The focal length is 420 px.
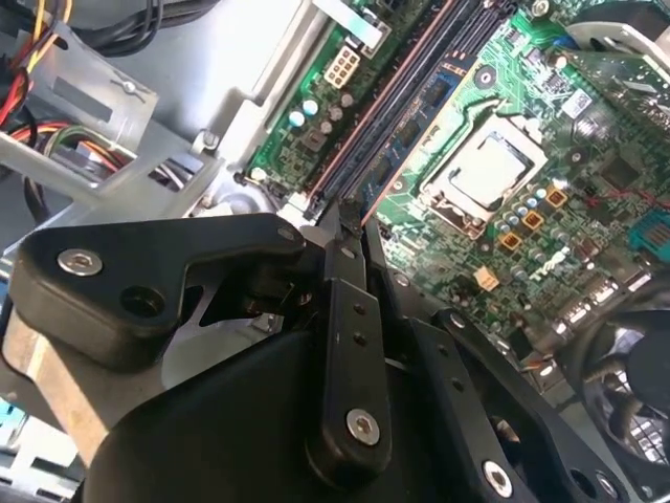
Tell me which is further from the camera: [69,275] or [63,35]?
[63,35]

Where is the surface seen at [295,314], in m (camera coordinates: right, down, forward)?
(-0.010, 0.017, 0.112)

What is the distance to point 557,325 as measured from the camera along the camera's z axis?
29.4cm

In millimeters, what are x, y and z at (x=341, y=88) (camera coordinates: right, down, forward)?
(4, -87, 221)

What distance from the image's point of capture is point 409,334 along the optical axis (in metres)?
0.097

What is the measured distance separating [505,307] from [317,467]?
0.271m

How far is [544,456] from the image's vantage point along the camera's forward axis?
0.267ft

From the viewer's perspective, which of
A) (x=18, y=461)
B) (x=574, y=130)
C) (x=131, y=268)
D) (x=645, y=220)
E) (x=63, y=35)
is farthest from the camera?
(x=645, y=220)

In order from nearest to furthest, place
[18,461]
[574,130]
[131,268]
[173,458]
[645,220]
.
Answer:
[173,458]
[131,268]
[18,461]
[574,130]
[645,220]

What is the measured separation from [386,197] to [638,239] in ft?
0.533

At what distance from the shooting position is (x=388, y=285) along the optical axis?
12.1cm

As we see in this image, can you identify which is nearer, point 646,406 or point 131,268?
point 131,268

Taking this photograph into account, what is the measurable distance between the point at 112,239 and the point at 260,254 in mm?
33

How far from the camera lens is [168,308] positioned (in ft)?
0.232

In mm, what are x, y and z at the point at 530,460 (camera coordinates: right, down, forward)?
(40, 43, 84)

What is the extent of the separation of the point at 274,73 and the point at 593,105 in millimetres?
181

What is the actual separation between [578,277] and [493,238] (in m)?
0.072

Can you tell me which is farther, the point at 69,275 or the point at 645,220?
the point at 645,220

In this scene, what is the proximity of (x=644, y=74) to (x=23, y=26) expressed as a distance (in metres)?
0.266

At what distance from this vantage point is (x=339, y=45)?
214mm

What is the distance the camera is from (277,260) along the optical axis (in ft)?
0.345

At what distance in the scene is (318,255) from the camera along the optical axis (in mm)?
121

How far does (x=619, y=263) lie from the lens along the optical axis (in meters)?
0.274
